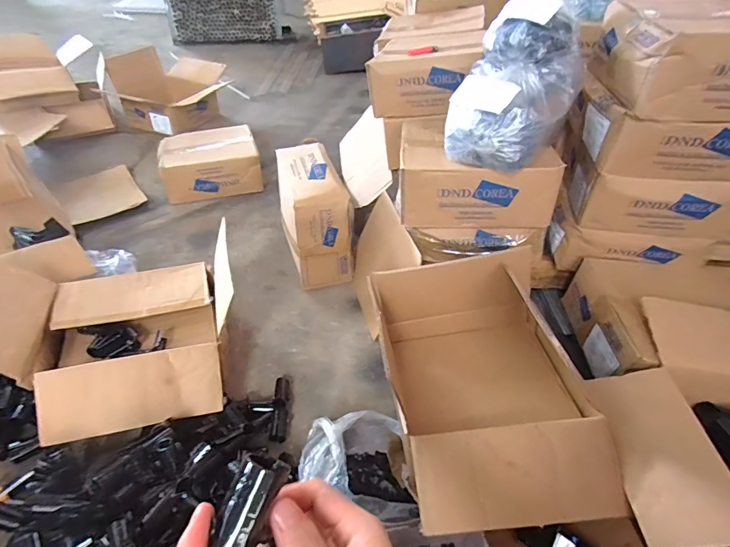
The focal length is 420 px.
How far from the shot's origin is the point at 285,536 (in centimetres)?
23.7

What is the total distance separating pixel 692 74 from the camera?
71.0 centimetres

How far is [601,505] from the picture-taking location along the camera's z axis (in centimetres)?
59.9

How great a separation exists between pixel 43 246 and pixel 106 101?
49.28 inches

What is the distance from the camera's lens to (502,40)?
0.817 metres

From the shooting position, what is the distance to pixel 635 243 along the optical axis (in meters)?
0.900

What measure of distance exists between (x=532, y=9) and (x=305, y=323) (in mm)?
856

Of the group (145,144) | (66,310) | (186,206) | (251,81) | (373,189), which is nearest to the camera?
(66,310)

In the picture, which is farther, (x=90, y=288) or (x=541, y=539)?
(x=90, y=288)

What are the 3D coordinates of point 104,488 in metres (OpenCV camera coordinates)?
(-0.382, 0.316, 0.613)

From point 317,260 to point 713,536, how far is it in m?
0.879

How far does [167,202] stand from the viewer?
1.450m

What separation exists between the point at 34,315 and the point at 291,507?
33.21 inches

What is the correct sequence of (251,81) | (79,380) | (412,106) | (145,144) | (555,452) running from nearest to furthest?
1. (555,452)
2. (79,380)
3. (412,106)
4. (145,144)
5. (251,81)

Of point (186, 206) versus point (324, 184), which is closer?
point (324, 184)

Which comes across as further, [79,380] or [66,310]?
[66,310]

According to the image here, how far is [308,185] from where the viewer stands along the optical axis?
1.032 m

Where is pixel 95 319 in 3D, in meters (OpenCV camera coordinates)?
(-0.567, 0.097, 0.878)

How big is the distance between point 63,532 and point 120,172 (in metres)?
1.291

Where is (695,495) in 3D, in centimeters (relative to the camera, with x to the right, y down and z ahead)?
(44.6, 30.0, 56.5)

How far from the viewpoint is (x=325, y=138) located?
78.87 inches

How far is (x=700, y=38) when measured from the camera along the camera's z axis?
2.175 feet

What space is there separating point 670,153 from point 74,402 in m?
1.159
